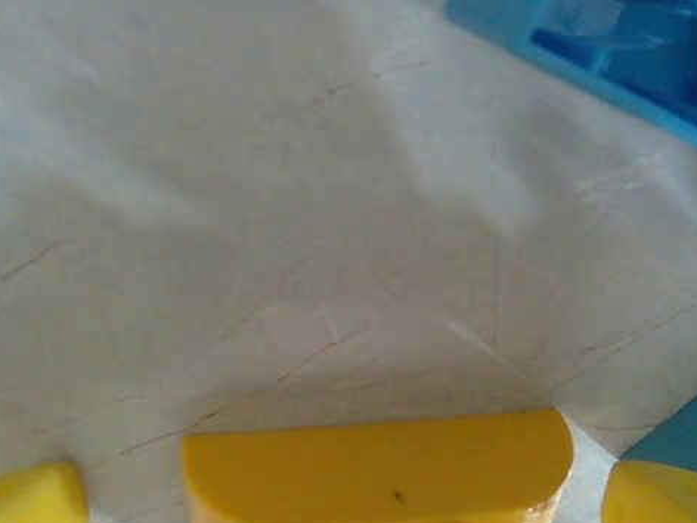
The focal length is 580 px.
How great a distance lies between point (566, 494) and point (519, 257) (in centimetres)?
5.8

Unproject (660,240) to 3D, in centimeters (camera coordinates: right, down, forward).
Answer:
(4.6, -0.3, 8.5)

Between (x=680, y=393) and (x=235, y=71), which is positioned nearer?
(x=235, y=71)

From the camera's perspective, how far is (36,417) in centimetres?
8.4

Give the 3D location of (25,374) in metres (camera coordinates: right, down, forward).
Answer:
(-0.045, 0.016, 0.080)

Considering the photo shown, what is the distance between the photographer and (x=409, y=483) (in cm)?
8.5

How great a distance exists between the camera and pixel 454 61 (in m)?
0.07

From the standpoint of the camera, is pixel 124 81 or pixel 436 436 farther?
pixel 436 436

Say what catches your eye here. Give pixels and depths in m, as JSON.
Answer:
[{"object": "yellow brick", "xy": [378, 485], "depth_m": 0.085}]

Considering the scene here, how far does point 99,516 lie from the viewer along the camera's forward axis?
0.10m

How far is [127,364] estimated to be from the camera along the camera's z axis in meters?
0.08

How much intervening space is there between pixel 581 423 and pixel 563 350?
1.9 centimetres

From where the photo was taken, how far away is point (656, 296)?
0.09m

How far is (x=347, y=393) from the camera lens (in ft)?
0.30

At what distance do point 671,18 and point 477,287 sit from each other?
4.0cm

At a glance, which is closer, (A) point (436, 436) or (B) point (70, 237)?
(B) point (70, 237)

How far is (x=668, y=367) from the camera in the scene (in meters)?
0.10

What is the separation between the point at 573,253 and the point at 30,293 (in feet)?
0.24
